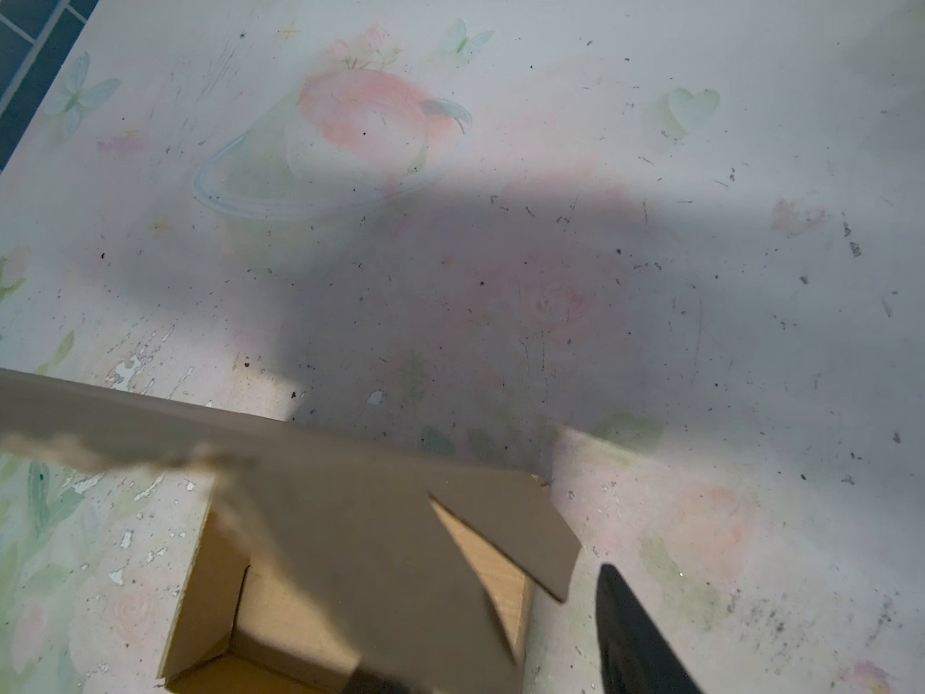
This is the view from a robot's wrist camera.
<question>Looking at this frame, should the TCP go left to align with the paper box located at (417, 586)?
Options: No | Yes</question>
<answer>Yes</answer>
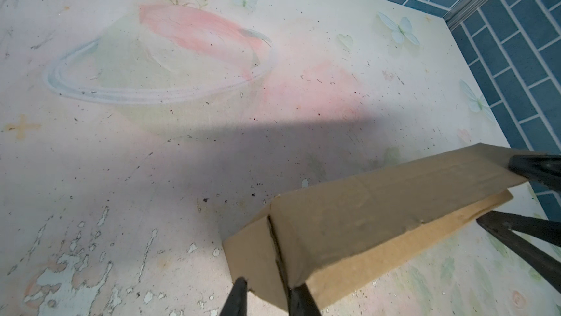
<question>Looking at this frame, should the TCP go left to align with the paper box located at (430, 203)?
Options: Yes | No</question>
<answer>No</answer>
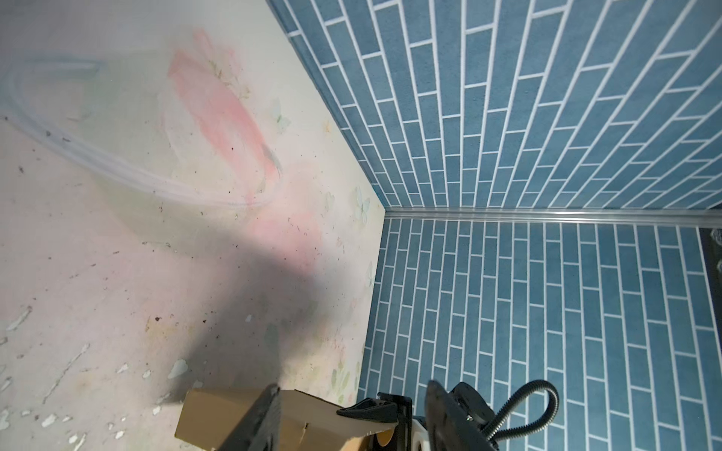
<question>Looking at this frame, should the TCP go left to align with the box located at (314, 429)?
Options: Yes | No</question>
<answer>Yes</answer>
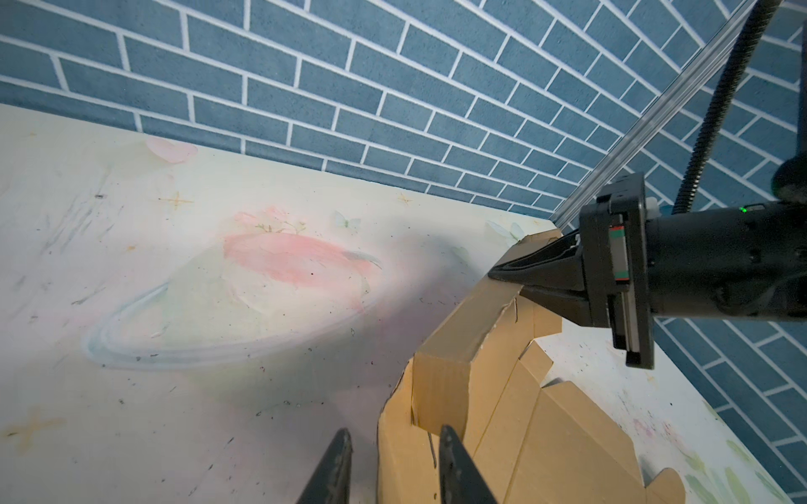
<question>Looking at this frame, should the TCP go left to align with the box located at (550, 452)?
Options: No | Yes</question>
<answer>No</answer>
